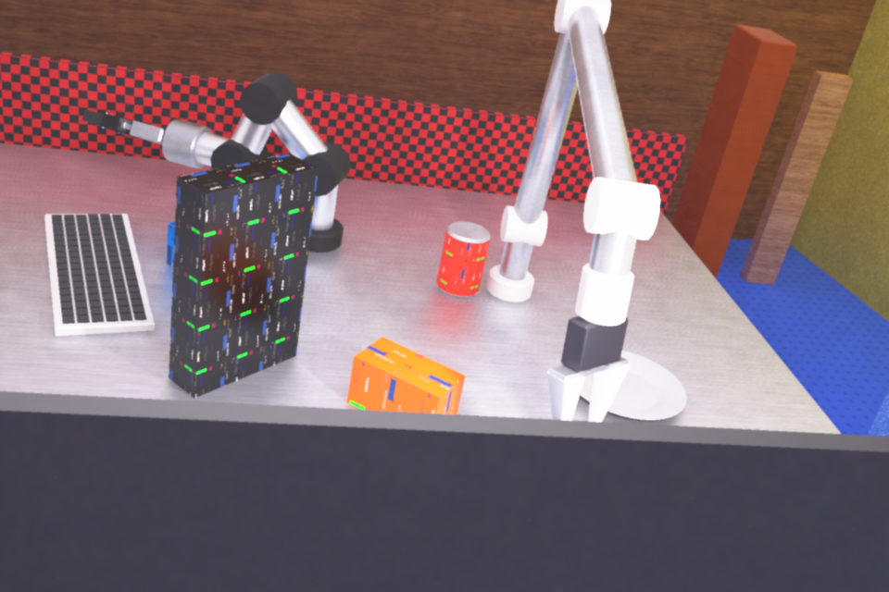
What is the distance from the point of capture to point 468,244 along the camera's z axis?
154.4cm

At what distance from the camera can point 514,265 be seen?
1.59 m

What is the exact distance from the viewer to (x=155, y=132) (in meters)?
1.61

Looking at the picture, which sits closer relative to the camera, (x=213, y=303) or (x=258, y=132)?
(x=213, y=303)

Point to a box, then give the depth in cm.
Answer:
(402, 381), 121.8 cm

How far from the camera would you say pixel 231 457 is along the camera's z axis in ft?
2.08

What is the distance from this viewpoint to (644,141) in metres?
2.02

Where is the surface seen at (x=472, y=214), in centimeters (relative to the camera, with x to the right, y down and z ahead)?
(5.7, -16.5, 191.2)

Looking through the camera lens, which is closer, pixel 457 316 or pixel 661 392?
pixel 661 392

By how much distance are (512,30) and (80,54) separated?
61.78 inches

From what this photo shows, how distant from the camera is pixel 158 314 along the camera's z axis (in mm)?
1390

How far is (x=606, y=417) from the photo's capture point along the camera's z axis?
135.8 centimetres

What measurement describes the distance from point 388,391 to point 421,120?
836mm

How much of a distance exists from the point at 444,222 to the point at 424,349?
475mm

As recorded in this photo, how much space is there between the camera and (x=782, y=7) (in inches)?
155.62

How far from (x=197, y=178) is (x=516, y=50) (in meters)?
2.75

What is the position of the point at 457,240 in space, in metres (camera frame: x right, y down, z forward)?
(0.022, -0.090, 1.546)

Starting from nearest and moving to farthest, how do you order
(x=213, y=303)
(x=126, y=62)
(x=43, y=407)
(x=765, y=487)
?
(x=43, y=407)
(x=765, y=487)
(x=213, y=303)
(x=126, y=62)
